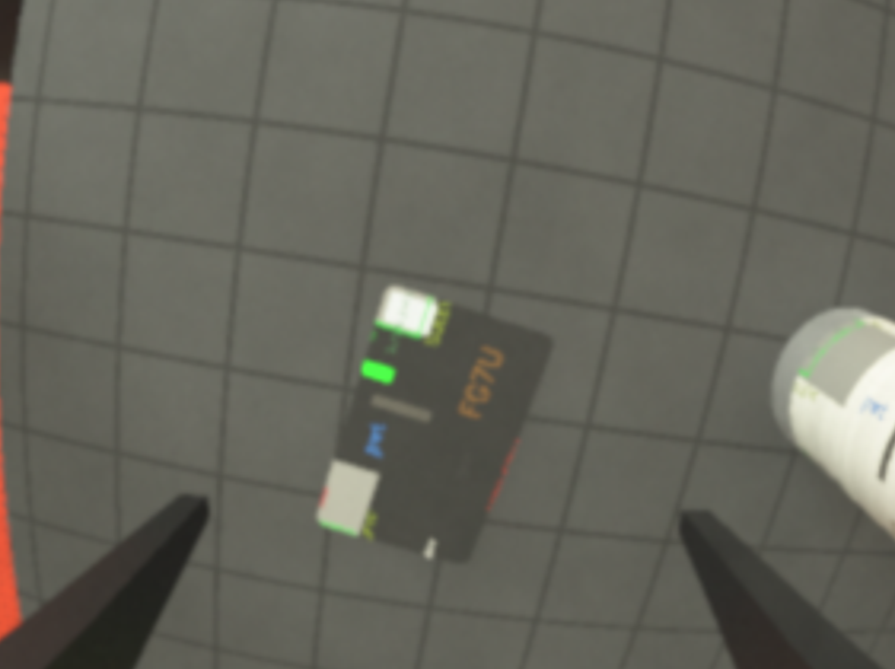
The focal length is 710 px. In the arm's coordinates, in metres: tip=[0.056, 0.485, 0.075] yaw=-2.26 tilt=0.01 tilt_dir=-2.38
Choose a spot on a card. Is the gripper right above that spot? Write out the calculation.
Card: pixel (431, 425)
Going straight down, the gripper lands at: (445, 406)
Offset right in the image ≈ -0.005 m
Offset up in the image ≈ -0.007 m
Image right, in the arm's axes = (cos(yaw), sin(yaw)) = (cos(-2.26), sin(-2.26)) = (-0.636, -0.772)
Image up, in the arm's axes = (-sin(yaw), cos(yaw)) = (0.772, -0.636)
Move = offset right × image right + offset up × image up = -0.005 × (-0.636, -0.772) + (-0.007) × (0.772, -0.636) = (-0.002, 0.008) m
Target = tip + move = (0.056, 0.485) + (-0.002, 0.008) = (0.054, 0.493) m
Length of the move = √((-0.002)² + 0.008²) = 0.008 m
Lined up (within 0.02 m)? 0.008 < 0.02, so yes
